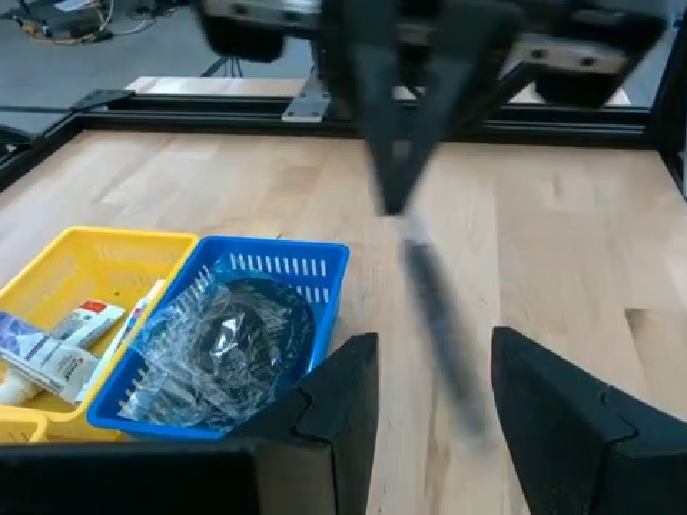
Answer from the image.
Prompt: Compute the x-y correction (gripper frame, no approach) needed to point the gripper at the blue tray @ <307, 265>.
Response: left 7.0 centimetres, down 6.1 centimetres

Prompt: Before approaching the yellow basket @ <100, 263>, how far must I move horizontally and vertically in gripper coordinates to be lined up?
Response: left 24.1 centimetres, down 7.1 centimetres

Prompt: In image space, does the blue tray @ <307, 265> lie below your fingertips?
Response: no

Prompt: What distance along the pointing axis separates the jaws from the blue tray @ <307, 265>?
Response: about 21.7 centimetres

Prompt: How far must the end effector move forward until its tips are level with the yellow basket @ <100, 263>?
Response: about 24.7 centimetres

